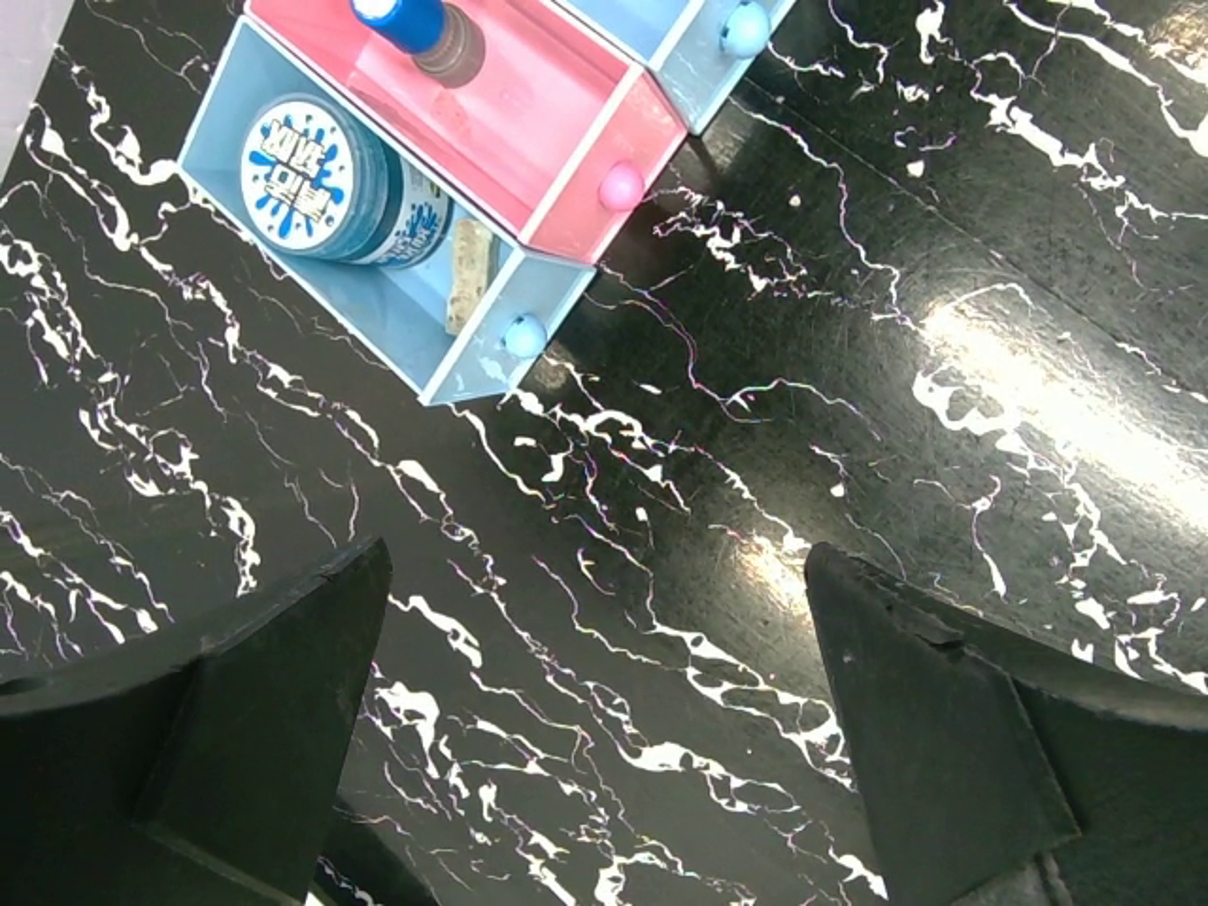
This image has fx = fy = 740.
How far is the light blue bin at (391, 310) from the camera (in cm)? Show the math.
Actual size: about 17.8 cm
Edges: (198, 111), (527, 349)
Apparent size = sqrt((527 - 198)^2 + (349 - 111)^2) = 406 px
Distance = focal length * actual size / apparent size = 740 * 17.8 / 406 = 32.4 cm
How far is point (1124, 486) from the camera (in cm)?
28.8
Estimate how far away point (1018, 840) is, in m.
0.074
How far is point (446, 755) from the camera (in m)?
0.401
